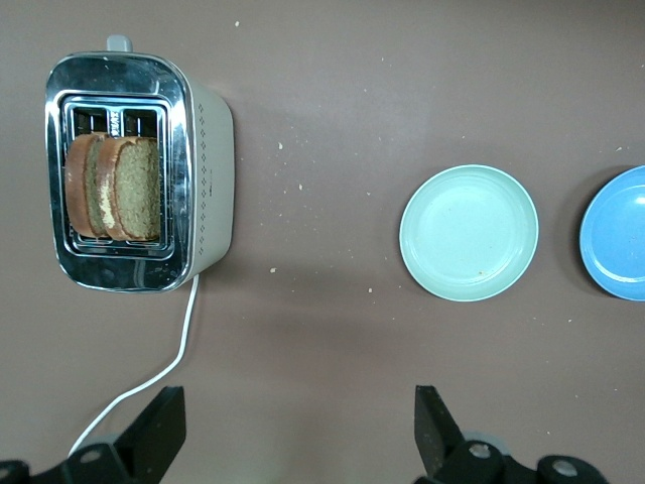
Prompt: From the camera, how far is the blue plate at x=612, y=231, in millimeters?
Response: 558 mm

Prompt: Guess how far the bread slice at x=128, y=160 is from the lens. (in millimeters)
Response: 376 mm

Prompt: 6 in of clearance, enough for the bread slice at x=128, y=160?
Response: Yes

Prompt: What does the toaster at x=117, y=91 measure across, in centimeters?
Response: 20.8 cm

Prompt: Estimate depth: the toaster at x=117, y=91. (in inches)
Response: 15.1 in

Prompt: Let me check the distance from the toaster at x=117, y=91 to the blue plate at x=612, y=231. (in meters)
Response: 0.657 m

